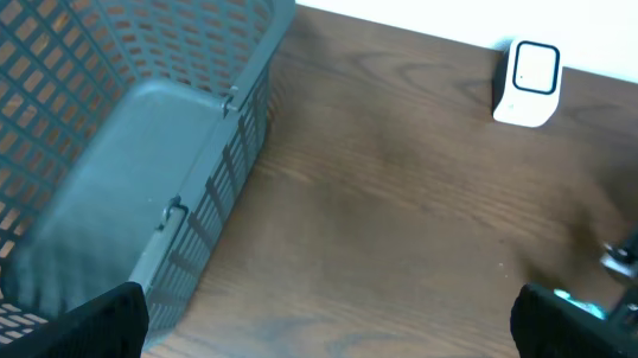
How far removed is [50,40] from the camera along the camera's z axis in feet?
1.439

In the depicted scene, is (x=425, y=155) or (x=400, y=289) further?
(x=425, y=155)

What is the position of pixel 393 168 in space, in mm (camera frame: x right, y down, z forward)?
(118, -16, 609)

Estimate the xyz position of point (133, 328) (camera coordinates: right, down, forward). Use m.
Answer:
(-0.046, 0.037, 0.097)

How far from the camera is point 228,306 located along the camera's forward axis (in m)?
0.520

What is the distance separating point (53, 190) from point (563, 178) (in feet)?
2.513

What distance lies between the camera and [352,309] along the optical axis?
52.7 centimetres

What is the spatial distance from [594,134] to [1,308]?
907mm

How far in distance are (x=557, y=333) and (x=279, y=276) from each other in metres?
0.484

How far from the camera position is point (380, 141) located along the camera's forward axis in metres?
0.626

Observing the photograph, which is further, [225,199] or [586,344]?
[225,199]

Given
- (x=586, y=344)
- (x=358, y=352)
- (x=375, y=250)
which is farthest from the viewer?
(x=375, y=250)

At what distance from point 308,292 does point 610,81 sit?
0.672 meters

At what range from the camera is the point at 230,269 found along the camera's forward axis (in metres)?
0.539

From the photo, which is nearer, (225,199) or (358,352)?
(225,199)

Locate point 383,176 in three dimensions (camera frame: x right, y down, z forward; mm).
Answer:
(102, -5, 604)

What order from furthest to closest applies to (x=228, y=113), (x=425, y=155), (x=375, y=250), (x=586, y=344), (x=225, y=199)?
(x=425, y=155)
(x=375, y=250)
(x=225, y=199)
(x=228, y=113)
(x=586, y=344)

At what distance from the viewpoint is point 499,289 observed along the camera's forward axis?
0.547m

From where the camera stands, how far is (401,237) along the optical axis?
22.36 inches

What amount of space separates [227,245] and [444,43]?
53.1 centimetres

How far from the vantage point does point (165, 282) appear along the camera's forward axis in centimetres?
34.3

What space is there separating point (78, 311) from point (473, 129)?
0.652 m

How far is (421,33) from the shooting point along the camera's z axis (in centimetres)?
71.8
